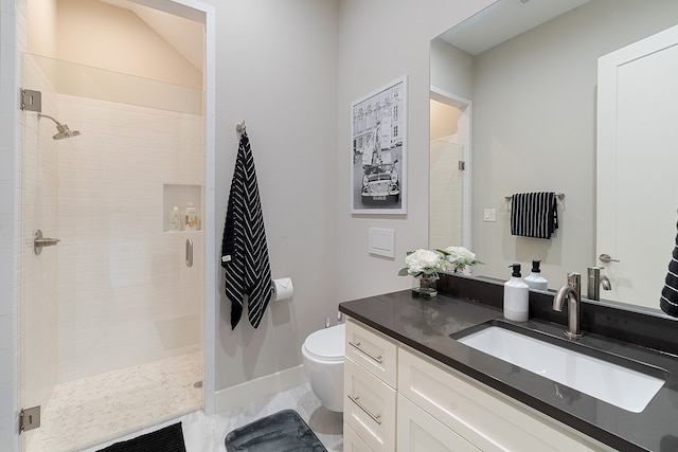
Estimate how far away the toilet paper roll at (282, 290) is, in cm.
196.2
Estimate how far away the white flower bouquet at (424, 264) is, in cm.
136.8
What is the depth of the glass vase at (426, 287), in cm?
141.7
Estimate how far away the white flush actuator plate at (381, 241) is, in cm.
183.8
